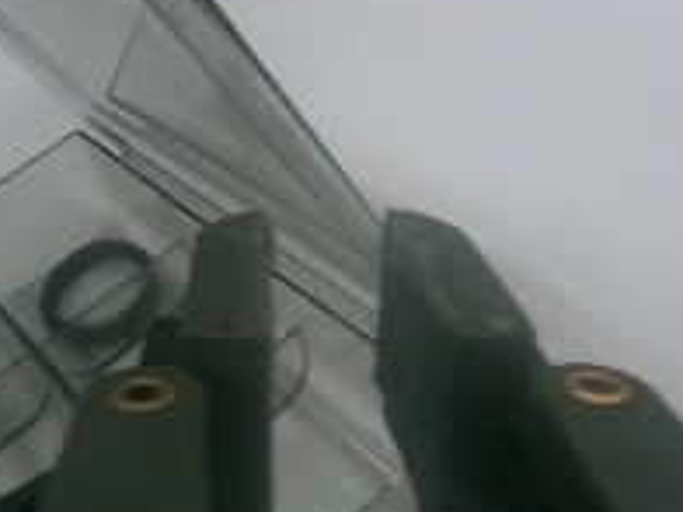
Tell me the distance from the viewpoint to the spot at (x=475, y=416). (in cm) I'd say 8.0 centimeters.
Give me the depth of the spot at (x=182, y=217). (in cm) 23.5 centimeters or so.
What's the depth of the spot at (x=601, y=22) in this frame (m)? 0.336 meters from the camera.
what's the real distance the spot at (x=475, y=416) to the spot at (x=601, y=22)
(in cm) Around 29.7 centimeters, point to point.
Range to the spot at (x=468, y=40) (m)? It's roughly 0.344 meters from the lens.
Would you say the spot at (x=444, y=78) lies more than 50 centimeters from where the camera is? nope
